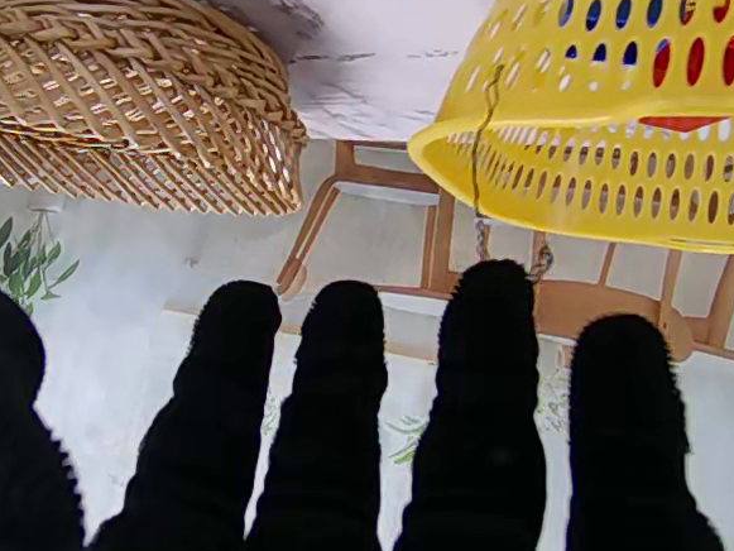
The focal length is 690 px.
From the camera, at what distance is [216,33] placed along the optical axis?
0.943ft

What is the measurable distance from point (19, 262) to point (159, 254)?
239mm

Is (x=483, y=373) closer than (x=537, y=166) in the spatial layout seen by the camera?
Yes

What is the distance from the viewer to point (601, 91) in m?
0.166

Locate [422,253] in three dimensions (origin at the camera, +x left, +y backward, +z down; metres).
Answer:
(-0.056, -0.741, -0.024)

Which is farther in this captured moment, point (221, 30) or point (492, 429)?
point (221, 30)

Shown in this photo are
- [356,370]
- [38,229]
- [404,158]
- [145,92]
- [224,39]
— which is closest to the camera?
[356,370]

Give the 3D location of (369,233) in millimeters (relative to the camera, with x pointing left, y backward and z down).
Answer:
(-1, -767, -47)

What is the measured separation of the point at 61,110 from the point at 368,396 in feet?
0.609

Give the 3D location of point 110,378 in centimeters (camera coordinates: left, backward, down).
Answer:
(31.5, -82.0, 12.6)

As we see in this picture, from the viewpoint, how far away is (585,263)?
0.712 m

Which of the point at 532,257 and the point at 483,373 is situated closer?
the point at 483,373

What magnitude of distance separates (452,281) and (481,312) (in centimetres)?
59.5

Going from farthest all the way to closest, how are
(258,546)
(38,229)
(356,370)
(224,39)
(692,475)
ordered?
(38,229)
(692,475)
(224,39)
(356,370)
(258,546)

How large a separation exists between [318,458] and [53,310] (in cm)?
85.8

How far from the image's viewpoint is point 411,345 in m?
0.721

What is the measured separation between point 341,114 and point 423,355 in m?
0.342

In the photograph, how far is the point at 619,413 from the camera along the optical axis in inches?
4.57

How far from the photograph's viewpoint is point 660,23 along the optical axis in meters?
0.169

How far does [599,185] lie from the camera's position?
12.08 inches

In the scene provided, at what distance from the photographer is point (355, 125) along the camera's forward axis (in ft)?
1.488

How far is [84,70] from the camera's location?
0.251 meters

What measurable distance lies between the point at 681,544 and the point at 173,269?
0.777m
